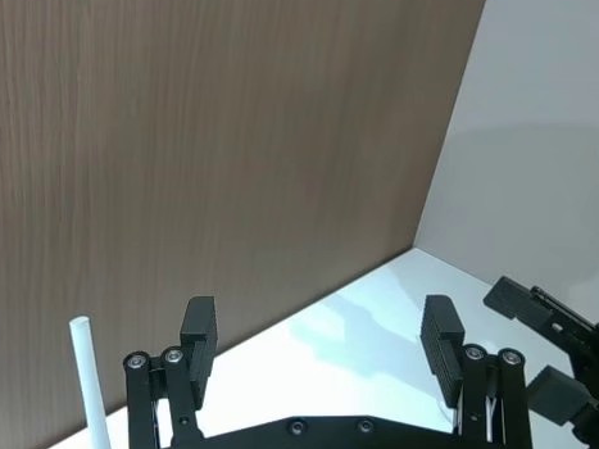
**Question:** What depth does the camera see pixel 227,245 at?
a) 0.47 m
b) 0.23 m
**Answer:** a

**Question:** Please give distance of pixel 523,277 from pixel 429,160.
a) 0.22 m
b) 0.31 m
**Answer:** a

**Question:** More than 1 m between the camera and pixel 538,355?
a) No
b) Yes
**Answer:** a

